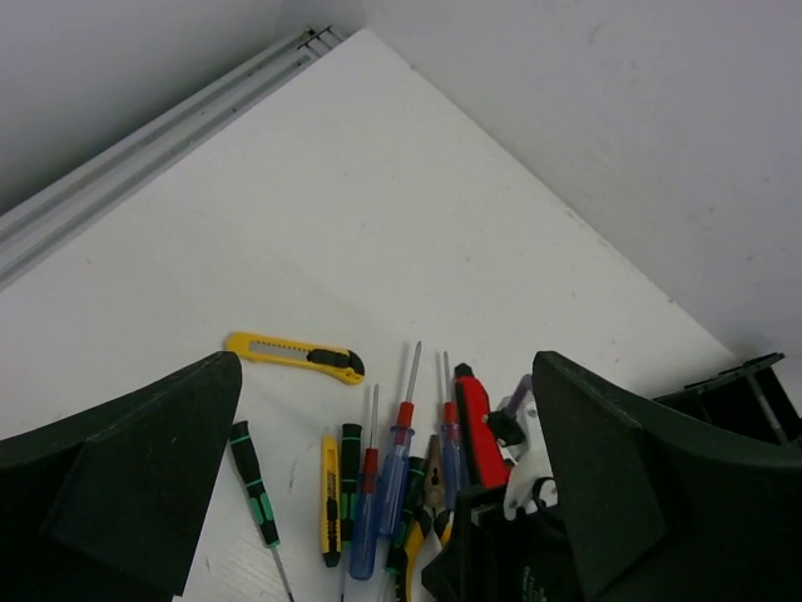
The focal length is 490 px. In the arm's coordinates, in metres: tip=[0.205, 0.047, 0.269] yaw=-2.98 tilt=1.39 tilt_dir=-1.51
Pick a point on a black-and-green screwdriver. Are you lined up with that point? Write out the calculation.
Black-and-green screwdriver: pixel (243, 450)
Where the gripper would land if lowered vertically: (224, 481)
Offset right in the image ≈ 0.009 m
Offset up in the image ≈ 0.022 m
Image right, in the arm's axes = (cos(yaw), sin(yaw)) = (cos(-2.98), sin(-2.98)) = (-0.987, -0.161)
Image up, in the arm's axes = (-sin(yaw), cos(yaw)) = (0.161, -0.987)
Move = offset right × image right + offset up × image up = 0.009 × (-0.987, -0.161) + 0.022 × (0.161, -0.987) = (-0.005, -0.023) m
New position = tip + move = (0.205, 0.047) + (-0.005, -0.023) = (0.200, 0.024) m
Distance to move = √((-0.005)² + (-0.023)²) = 0.024 m
Lined up (within 0.02 m)? 0.024 ≥ 0.02, so no
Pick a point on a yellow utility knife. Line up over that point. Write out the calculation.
Yellow utility knife: pixel (338, 363)
Where the gripper would land if lowered vertically: (224, 481)
Offset right in the image ≈ 0.082 m
Offset up in the image ≈ 0.107 m
Image right, in the arm's axes = (cos(yaw), sin(yaw)) = (cos(-2.98), sin(-2.98)) = (-0.987, -0.161)
Image up, in the arm's axes = (-sin(yaw), cos(yaw)) = (0.161, -0.987)
Move = offset right × image right + offset up × image up = 0.082 × (-0.987, -0.161) + 0.107 × (0.161, -0.987) = (-0.064, -0.119) m
New position = tip + move = (0.205, 0.047) + (-0.064, -0.119) = (0.141, -0.072) m
Distance to move = √((-0.064)² + (-0.119)²) = 0.135 m
Lined up to begin with (within 0.02 m)? 0.135 ≥ 0.02, so no
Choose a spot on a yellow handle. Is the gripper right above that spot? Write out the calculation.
Yellow handle: pixel (330, 460)
Where the gripper would land if lowered vertically: (224, 481)
Offset right in the image ≈ 0.084 m
Offset up in the image ≈ 0.023 m
Image right, in the arm's axes = (cos(yaw), sin(yaw)) = (cos(-2.98), sin(-2.98)) = (-0.987, -0.161)
Image up, in the arm's axes = (-sin(yaw), cos(yaw)) = (0.161, -0.987)
Move = offset right × image right + offset up × image up = 0.084 × (-0.987, -0.161) + 0.023 × (0.161, -0.987) = (-0.079, -0.036) m
New position = tip + move = (0.205, 0.047) + (-0.079, -0.036) = (0.126, 0.011) m
Distance to move = √((-0.079)² + (-0.036)²) = 0.087 m
Lined up (within 0.02 m)? 0.087 ≥ 0.02, so no
